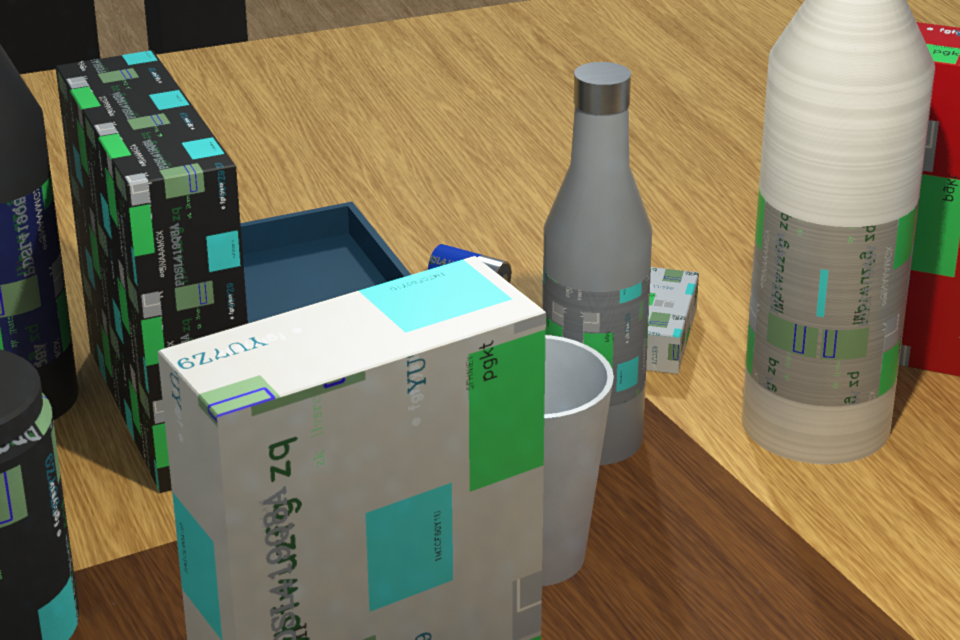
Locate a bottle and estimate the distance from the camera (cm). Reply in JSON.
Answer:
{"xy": [602, 251], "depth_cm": 106.6}

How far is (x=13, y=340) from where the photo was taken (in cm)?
114.4

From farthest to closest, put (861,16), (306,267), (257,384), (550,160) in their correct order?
(550,160) → (306,267) → (861,16) → (257,384)

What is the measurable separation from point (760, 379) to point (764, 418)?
0.024 metres

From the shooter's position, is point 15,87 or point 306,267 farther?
point 306,267

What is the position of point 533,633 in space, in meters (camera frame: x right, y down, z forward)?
(0.025, 0.148, 0.934)

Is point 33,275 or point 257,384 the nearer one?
point 257,384

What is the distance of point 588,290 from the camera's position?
107.8cm

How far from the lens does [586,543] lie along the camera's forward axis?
1.052m

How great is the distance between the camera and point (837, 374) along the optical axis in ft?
3.642

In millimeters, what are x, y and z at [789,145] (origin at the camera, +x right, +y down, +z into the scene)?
(165, -93, 1055)

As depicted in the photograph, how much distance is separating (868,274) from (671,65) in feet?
1.934

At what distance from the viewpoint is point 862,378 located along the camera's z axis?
1.115 meters

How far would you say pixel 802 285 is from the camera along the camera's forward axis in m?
1.087

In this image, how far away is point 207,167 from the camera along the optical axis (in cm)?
103.6

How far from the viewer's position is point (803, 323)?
3.604 feet

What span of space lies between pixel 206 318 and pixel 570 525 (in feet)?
0.752

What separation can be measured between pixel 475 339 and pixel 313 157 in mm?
682
